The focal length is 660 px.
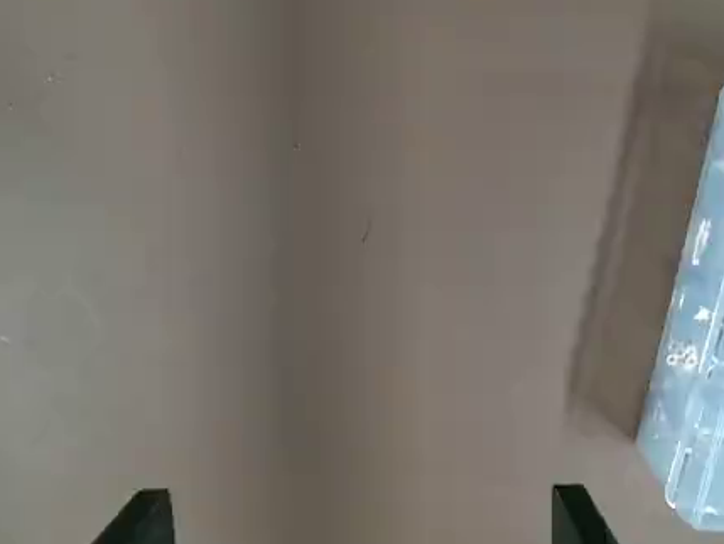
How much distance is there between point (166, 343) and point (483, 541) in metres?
0.361

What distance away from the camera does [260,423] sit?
63.1cm

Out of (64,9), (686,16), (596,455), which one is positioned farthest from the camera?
(596,455)

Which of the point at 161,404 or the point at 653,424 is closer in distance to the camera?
the point at 653,424

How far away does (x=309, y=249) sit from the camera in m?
0.596

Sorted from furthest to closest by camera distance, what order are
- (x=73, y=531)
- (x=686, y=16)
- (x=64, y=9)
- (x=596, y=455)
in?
(x=73, y=531), (x=596, y=455), (x=64, y=9), (x=686, y=16)

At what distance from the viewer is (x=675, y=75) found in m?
0.545

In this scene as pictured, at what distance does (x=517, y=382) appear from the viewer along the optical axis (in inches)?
23.86

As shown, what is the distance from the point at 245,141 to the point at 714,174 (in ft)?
1.336

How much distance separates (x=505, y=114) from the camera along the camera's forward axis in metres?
0.561

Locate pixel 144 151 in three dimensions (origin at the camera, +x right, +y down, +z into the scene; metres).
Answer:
(-0.192, -0.107, 0.590)

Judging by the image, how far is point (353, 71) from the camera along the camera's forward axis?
564 mm

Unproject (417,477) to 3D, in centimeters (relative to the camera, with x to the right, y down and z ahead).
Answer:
(5.4, 19.7, 63.0)

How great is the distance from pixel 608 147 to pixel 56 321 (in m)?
0.528

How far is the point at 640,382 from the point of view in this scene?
0.598 meters

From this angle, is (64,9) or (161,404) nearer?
(64,9)

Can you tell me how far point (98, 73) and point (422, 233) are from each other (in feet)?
1.038

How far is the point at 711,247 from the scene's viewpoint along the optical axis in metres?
0.528

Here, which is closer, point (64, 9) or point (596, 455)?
point (64, 9)

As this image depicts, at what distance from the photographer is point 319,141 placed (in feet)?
1.894

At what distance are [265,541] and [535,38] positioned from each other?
0.536 m

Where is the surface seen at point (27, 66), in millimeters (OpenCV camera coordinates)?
(-291, -179, 584)

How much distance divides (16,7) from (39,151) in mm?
122
